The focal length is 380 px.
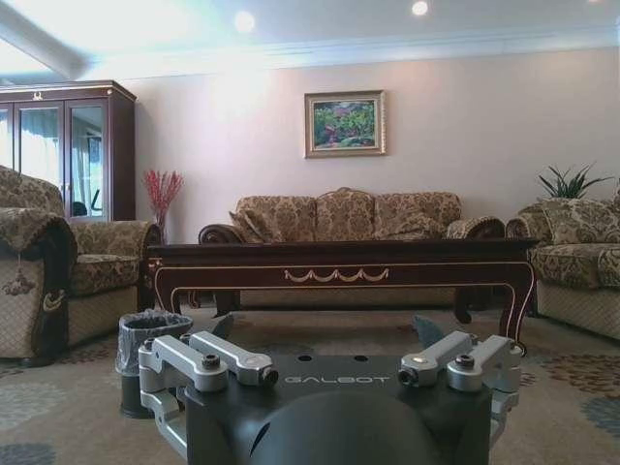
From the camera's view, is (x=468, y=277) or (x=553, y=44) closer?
(x=468, y=277)

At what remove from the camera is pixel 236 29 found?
357.0cm

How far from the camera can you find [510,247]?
1598 millimetres

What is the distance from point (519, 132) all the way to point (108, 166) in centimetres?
393.5

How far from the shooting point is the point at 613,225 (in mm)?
2154

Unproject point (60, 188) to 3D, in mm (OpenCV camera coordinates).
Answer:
(-2297, -442, 3526)

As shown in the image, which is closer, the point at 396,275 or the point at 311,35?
the point at 396,275

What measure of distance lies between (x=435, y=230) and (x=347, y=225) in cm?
75.8

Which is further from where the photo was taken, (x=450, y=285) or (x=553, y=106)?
(x=553, y=106)

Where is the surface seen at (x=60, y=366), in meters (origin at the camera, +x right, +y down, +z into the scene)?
(-1.040, 0.559, 1.595)

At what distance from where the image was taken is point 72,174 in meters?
3.621

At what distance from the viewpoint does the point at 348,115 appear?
3.765m

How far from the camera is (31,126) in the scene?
3669mm

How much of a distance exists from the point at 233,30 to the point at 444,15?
1.959 meters

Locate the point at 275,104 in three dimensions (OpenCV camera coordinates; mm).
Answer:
(-301, -1335, 3842)

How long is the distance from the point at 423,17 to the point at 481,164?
1.468 metres

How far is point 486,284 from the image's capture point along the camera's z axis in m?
1.611

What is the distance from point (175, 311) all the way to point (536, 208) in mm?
2291

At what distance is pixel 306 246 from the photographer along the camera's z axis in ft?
5.394

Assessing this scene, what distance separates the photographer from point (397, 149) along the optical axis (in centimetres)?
372.9

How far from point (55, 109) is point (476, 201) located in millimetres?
4156
